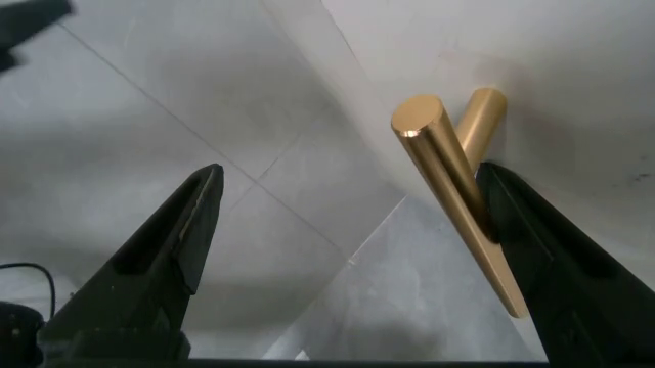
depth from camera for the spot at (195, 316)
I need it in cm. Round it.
70 centimetres
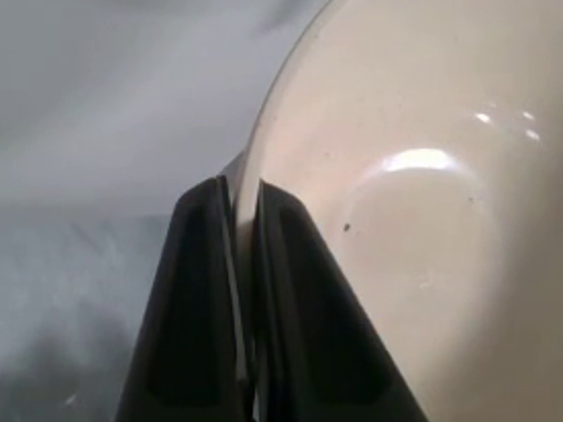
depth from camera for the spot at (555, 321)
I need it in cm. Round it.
19 centimetres
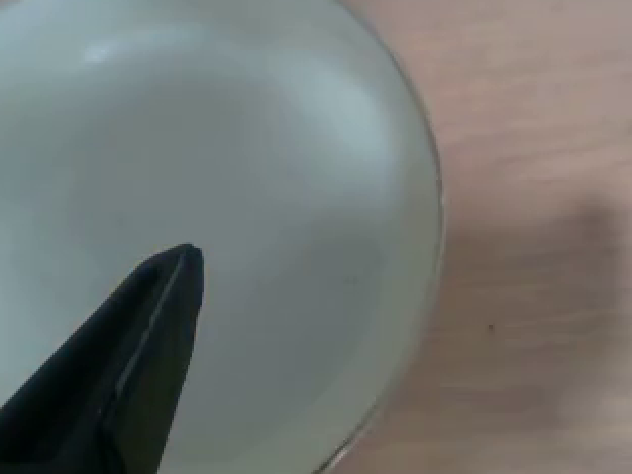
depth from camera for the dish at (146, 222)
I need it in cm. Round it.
18 centimetres
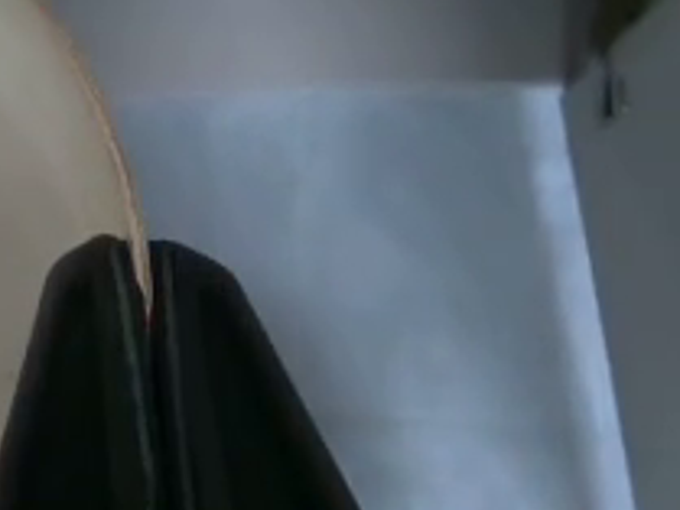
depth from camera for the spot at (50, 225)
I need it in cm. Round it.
15 centimetres
